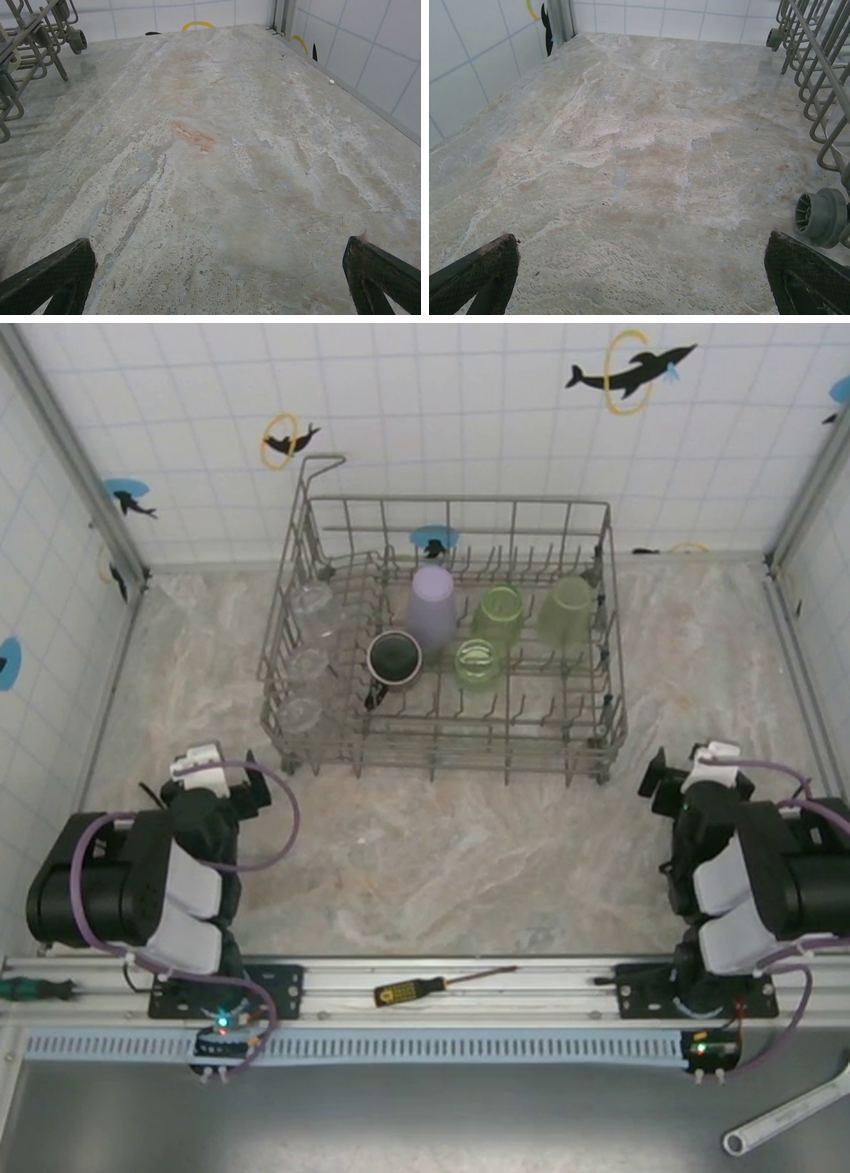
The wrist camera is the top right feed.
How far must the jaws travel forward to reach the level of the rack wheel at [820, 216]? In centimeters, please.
about 5 cm

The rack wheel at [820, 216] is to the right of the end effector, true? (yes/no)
yes

